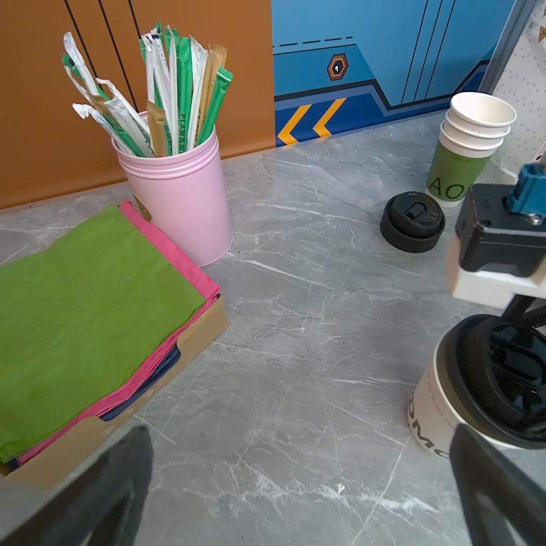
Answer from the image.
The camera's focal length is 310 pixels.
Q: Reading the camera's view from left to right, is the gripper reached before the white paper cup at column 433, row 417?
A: Yes
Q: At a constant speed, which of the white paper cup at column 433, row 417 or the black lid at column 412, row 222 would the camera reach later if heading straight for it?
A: The black lid
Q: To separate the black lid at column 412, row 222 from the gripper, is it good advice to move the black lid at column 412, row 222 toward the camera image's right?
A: Yes
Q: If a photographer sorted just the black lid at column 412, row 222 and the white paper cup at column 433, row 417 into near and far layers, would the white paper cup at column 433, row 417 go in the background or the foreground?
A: The foreground
